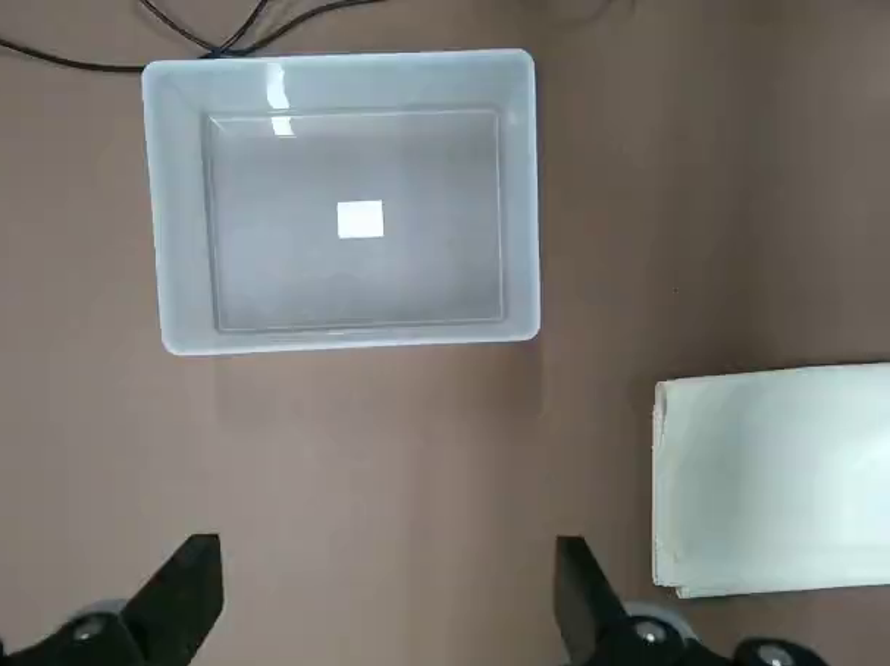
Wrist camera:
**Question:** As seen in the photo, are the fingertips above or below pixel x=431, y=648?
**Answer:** Above

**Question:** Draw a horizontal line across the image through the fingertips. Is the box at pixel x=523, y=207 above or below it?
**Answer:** Above

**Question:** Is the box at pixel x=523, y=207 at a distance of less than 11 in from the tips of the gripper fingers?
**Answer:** No

